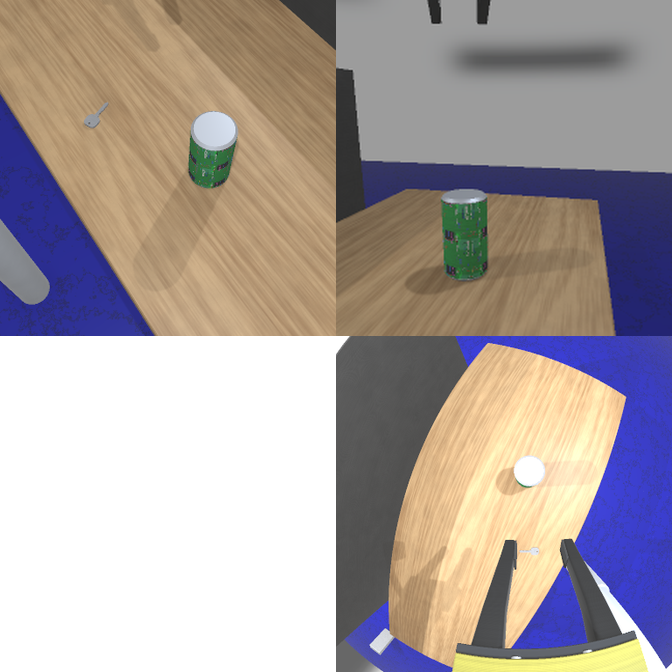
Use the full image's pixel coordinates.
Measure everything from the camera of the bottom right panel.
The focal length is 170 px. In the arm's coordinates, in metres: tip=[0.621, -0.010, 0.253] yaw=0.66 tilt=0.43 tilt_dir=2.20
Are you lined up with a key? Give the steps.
Key: at (533, 550)
Where the gripper would land: (525, 508)
Error right in the image ≈ 0.021 m
Error up in the image ≈ -0.124 m
Image right, in the arm's axes = (cos(yaw), sin(yaw)) = (cos(0.66), sin(0.66)) = (0.790, 0.613)
Image up, in the arm's axes = (-sin(yaw), cos(yaw)) = (-0.613, 0.790)
Move = error right × image right + error up × image up = 0.021 × (0.790, 0.613) + (-0.124) × (-0.613, 0.790) = (0.093, -0.085) m
Goal = tip + move = (0.621, -0.010) + (0.093, -0.085) = (0.714, -0.095) m
Distance to move = √(0.093² + (-0.085)²) = 0.126 m
Lined up (within 0.02 m)? 0.126 ≥ 0.02, so no
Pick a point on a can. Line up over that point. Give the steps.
Can: at (529, 471)
Where the gripper would land: (525, 508)
Error right in the image ≈ 0.004 m
Error up in the image ≈ 0.089 m
Image right, in the arm's axes = (cos(yaw), sin(yaw)) = (cos(0.66), sin(0.66)) = (0.790, 0.613)
Image up, in the arm's axes = (-sin(yaw), cos(yaw)) = (-0.613, 0.790)
Move = error right × image right + error up × image up = 0.004 × (0.790, 0.613) + 0.089 × (-0.613, 0.790) = (-0.051, 0.073) m
Goal = tip + move = (0.621, -0.010) + (-0.051, 0.073) = (0.570, 0.063) m
Distance to move = √((-0.051)² + 0.073²) = 0.089 m
Lined up already (within 0.02 m)? 0.089 ≥ 0.02, so no
